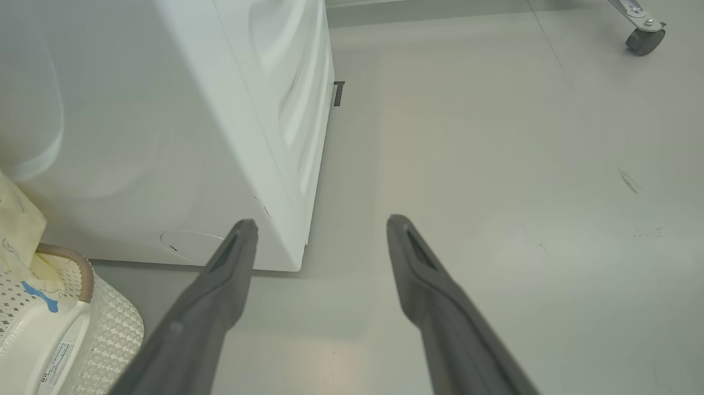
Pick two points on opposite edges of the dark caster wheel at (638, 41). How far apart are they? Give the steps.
Real size ≈ 5.9 cm
Opposite edges: (626, 41), (660, 42)
Size in pixels = √((660 − 626)² + (42 − 41)²) = 34 px
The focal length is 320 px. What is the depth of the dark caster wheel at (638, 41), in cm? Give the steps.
Distance from the camera = focal length × real size ÷ size in pixels = 320 × 5.9 ÷ 34 = 55.5 cm
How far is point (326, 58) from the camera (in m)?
0.582
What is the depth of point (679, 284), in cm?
37.6
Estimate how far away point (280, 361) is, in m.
0.389
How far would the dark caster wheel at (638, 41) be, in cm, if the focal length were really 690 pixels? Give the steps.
Distance from the camera = focal length × real size ÷ size in pixels = 690 × 5.9 ÷ 34 = 119.7 cm
